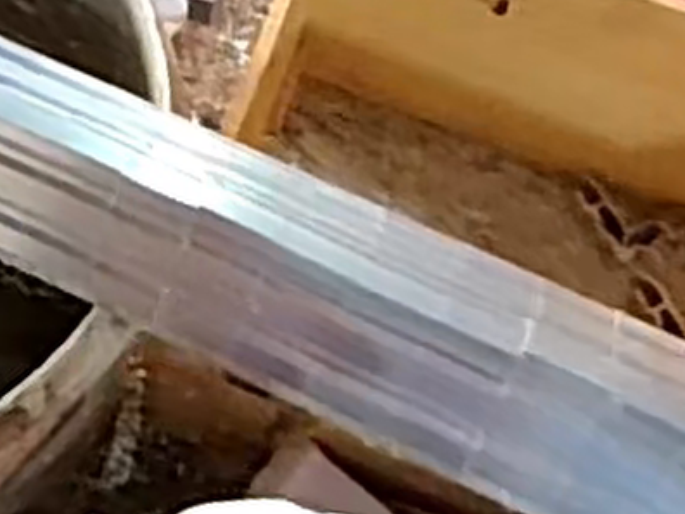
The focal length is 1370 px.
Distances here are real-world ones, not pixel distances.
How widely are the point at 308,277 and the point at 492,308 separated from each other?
0.190 ft

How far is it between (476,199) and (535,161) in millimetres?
43

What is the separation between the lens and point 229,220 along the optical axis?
454 millimetres

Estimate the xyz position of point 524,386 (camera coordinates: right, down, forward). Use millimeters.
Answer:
(55, 39, 451)

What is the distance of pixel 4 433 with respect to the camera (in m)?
0.510

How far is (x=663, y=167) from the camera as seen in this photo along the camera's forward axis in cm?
83.2

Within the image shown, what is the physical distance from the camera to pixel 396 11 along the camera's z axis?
2.731 feet

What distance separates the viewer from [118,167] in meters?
0.455

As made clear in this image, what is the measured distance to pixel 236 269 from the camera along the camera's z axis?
459 millimetres

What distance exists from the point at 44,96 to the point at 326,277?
0.377 feet

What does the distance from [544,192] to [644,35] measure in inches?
7.24

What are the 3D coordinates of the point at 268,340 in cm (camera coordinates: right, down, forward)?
(-2.5, 2.7, 46.6)

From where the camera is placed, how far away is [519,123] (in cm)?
85.3

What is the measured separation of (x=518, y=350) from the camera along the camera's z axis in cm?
44.6

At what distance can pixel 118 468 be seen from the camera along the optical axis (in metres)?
0.814

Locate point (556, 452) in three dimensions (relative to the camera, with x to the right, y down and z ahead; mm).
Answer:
(65, 60, 458)

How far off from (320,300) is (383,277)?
21 millimetres

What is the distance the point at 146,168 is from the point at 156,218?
1.7cm
